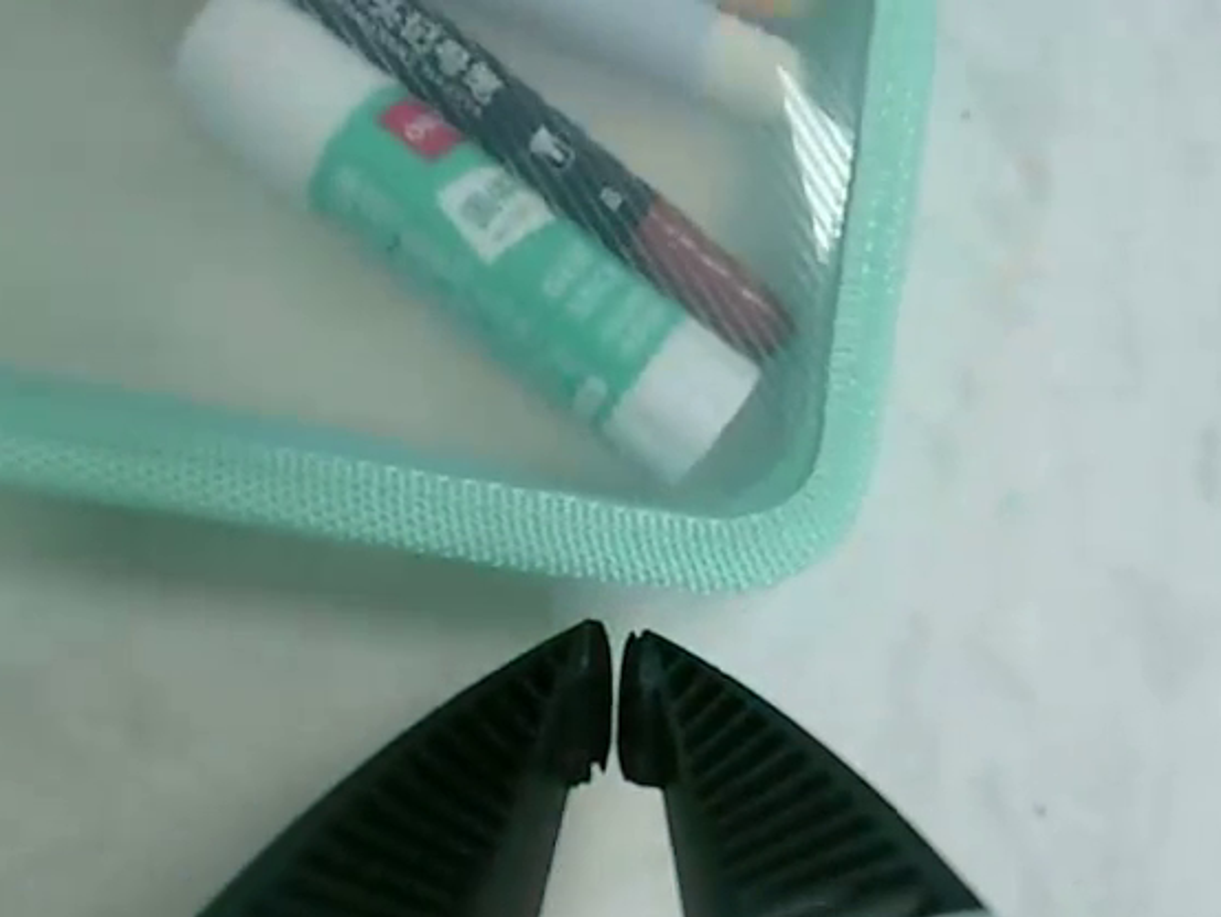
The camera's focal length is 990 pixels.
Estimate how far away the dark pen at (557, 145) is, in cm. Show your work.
Physical span ≈ 1.3 cm
Edges: (527, 183), (574, 124)
Apparent span = √((574 − 527)² + (183 − 124)²) = 75 px
Distance = focal length × physical span / apparent span = 990 × 1.3 / 75 = 17.2 cm
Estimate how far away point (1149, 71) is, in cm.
19.1
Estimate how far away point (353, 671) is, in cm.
16.2
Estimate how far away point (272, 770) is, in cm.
15.8
